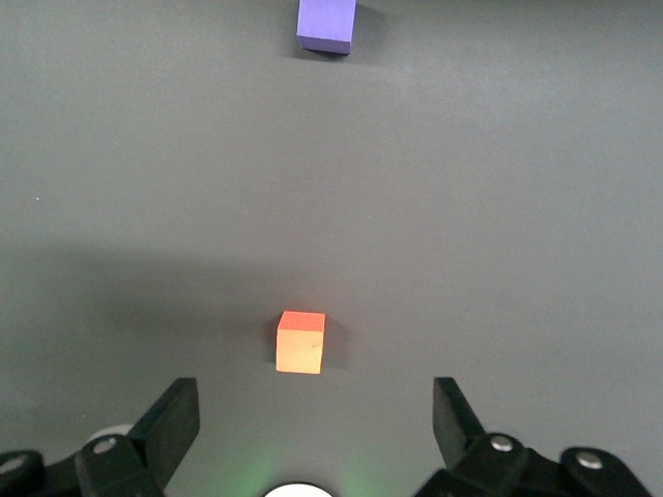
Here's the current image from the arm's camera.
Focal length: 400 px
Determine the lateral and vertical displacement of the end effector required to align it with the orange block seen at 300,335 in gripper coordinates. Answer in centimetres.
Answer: left: 3.0 and down: 9.5
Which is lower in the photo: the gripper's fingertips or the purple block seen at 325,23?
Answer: the gripper's fingertips
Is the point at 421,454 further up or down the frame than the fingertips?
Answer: down
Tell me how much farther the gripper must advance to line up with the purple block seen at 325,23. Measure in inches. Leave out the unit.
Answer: 12.2
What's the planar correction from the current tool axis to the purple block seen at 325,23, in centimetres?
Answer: right: 0.4 and up: 27.6
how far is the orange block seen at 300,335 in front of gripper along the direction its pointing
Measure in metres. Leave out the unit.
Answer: 0.356
